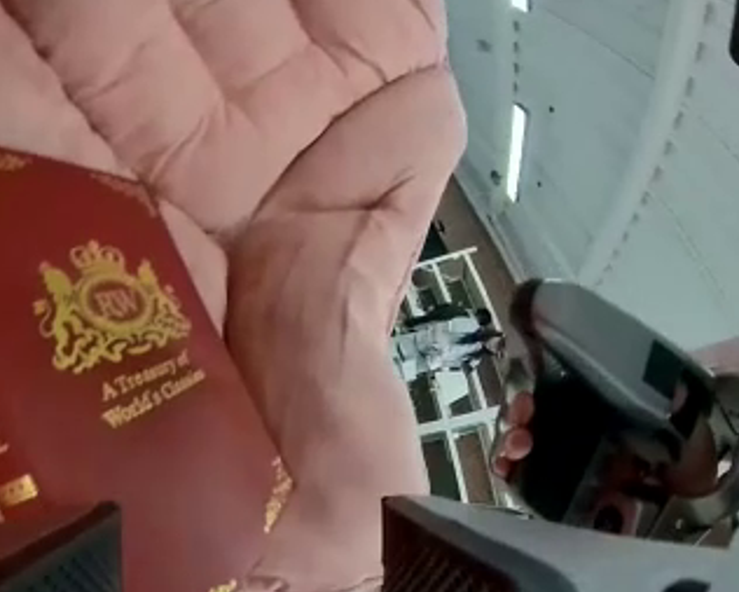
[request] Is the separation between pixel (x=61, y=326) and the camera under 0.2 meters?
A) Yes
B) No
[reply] A
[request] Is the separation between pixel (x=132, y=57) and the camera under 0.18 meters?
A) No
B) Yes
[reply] A
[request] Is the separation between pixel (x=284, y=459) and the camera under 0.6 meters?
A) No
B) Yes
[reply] B
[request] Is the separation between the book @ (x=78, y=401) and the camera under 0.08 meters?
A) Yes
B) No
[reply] B
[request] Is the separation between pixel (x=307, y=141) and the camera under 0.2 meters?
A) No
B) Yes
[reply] A
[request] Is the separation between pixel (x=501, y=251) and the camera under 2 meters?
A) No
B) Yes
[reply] A
